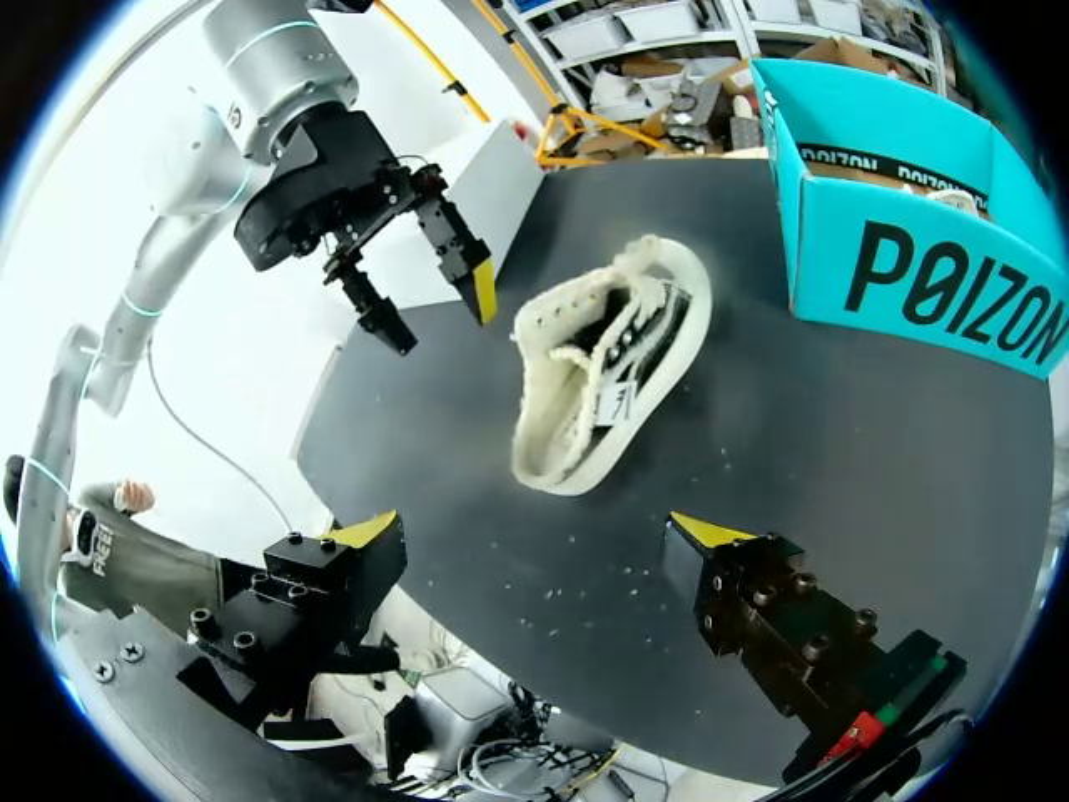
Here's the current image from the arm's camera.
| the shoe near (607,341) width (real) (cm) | 13.6 |
